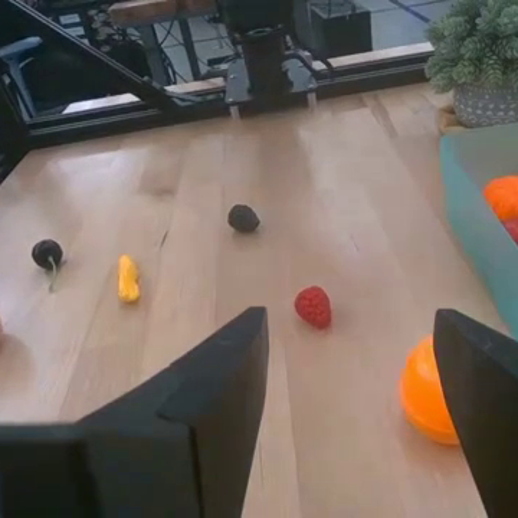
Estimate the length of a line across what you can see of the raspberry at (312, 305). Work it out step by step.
Physical span ≈ 2.6 cm
Edges: (312, 287), (312, 325)
Span in the image = 325 − 287 = 38 px
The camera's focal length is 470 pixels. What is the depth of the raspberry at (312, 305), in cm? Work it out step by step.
Depth = focal length × physical span / span in the image = 470 × 2.6 / 38 = 32.2 cm
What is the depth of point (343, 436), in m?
0.251
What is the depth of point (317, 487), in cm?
23.1
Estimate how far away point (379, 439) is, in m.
0.247
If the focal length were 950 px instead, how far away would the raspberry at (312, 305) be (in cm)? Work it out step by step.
Depth = focal length × physical span / span in the image = 950 × 2.6 / 38 = 65.0 cm
